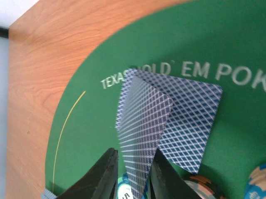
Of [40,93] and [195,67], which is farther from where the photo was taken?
[40,93]

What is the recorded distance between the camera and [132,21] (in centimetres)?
15.6

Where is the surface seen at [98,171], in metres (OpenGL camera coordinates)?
(-0.014, -0.028, -0.063)

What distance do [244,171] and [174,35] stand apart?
0.10 meters

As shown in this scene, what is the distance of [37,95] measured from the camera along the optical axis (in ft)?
1.12

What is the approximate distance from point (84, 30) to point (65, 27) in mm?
59

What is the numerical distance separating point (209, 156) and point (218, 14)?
9.3 centimetres

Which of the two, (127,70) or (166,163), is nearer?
(166,163)

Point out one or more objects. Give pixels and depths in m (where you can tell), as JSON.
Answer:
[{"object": "glossy playing card", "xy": [143, 136]}, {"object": "green felt mat", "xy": [83, 141], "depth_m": 0.216}]

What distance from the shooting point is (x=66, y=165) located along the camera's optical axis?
0.816 feet

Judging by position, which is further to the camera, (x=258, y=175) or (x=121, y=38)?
(x=121, y=38)

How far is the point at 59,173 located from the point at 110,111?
17.3 centimetres

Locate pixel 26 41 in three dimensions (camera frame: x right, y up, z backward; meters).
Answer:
(-0.261, 0.140, -0.392)

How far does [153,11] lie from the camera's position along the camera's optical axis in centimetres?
14.0

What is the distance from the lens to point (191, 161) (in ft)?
0.38

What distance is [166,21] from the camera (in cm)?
12.9

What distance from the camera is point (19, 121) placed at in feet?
1.44

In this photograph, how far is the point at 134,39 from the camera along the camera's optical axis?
152 mm
